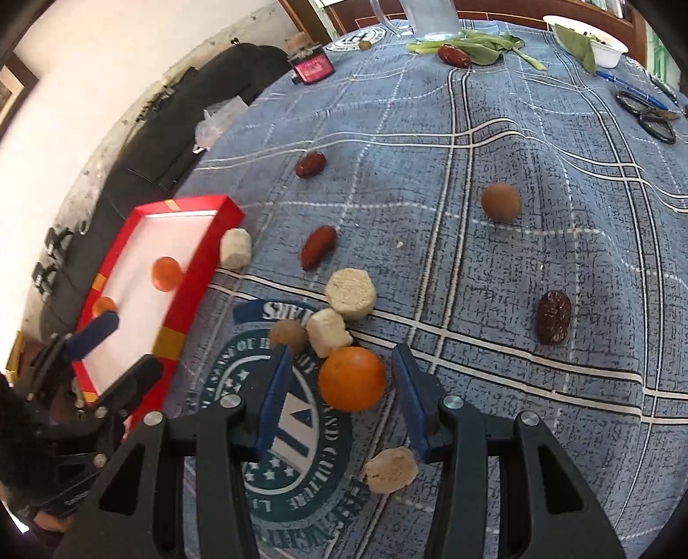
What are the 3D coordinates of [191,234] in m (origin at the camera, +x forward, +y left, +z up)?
(0.257, 0.167, 0.050)

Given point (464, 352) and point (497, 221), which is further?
point (497, 221)

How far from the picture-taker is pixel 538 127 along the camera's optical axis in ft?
0.469

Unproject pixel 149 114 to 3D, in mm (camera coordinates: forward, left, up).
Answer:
(773, 843, 731)

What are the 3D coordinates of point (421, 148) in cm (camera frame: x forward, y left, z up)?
(18.5, -6.1, 10.2)

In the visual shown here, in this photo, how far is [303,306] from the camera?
6.50 inches

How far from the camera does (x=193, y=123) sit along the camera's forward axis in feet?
2.777

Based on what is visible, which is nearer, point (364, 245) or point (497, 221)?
point (497, 221)

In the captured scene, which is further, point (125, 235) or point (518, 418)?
point (125, 235)

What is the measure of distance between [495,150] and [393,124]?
0.099 meters

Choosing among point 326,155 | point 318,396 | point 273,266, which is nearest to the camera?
point 318,396

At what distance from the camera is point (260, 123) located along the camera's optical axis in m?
0.328

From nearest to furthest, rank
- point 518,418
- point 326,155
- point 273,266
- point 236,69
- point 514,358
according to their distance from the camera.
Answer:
point 518,418, point 514,358, point 273,266, point 326,155, point 236,69

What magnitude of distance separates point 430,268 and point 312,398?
0.095m

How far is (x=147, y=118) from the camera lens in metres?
0.776

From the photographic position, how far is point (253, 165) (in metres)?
0.277

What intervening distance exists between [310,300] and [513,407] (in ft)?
0.423

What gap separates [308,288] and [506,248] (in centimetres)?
12.2

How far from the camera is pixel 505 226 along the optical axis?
5.29 inches

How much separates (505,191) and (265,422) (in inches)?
6.09

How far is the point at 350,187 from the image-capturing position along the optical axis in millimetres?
194

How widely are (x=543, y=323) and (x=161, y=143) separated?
123.2cm

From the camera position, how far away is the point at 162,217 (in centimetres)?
31.2
